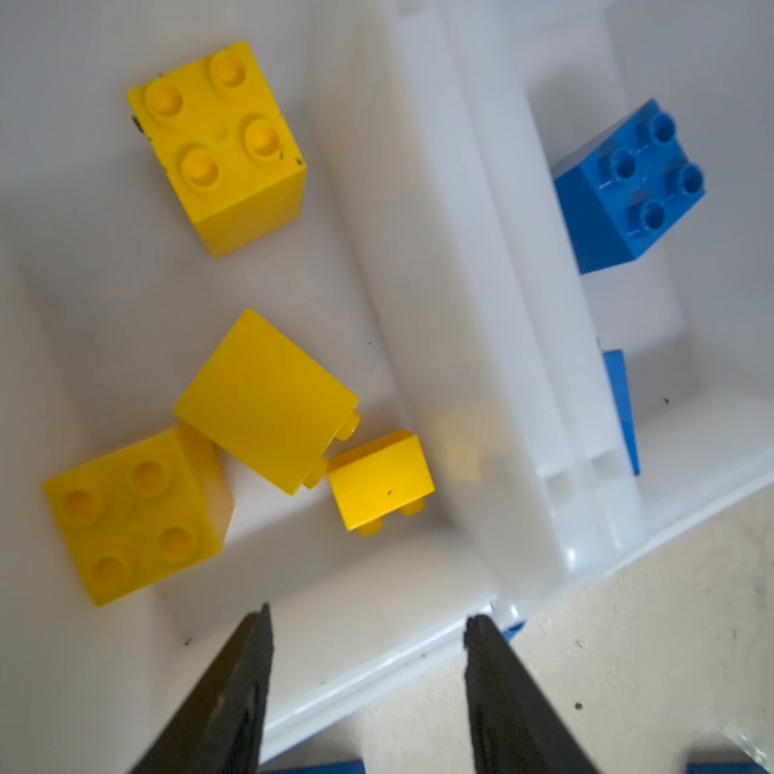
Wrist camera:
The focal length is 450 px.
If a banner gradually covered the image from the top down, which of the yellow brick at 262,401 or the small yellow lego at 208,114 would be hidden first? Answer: the small yellow lego
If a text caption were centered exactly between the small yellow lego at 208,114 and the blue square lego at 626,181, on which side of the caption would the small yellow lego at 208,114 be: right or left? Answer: left
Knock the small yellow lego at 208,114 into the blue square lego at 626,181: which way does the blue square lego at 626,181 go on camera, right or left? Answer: right
